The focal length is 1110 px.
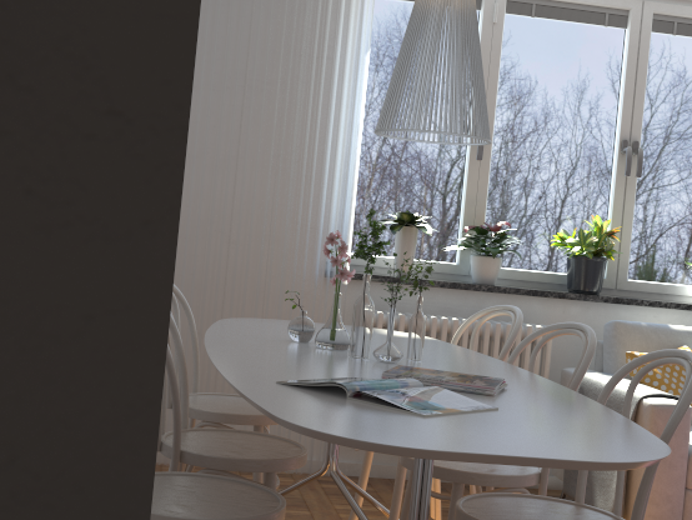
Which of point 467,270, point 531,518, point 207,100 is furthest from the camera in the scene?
point 467,270

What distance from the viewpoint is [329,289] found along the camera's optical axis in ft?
16.5

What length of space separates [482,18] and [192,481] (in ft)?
11.4

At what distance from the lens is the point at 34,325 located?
0.32m

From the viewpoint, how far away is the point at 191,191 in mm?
4920

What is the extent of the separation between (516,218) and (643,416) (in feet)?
5.00

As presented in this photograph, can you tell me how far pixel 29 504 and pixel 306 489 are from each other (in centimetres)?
457

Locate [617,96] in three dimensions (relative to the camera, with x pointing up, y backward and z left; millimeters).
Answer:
(820, -5587, -1363)

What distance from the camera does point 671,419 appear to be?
7.92ft

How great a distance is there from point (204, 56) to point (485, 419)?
3.08 m

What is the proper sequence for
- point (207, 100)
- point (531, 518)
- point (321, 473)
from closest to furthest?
point (531, 518) → point (321, 473) → point (207, 100)

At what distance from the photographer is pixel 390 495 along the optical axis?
4851 millimetres

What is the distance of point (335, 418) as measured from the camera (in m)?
2.06

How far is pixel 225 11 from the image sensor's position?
16.1ft

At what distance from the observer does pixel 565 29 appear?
5.53 m

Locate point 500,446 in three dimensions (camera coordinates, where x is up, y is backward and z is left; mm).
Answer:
(-323, -1940, -266)

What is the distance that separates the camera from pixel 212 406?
3599 millimetres

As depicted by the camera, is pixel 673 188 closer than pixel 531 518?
No

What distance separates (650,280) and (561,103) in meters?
1.00

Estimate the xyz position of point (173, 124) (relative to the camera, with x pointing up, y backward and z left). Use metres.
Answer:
(0.04, -0.33, 0.05)

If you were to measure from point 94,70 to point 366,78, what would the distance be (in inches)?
188

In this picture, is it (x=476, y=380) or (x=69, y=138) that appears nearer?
(x=69, y=138)

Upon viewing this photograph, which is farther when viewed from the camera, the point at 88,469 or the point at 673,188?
the point at 673,188
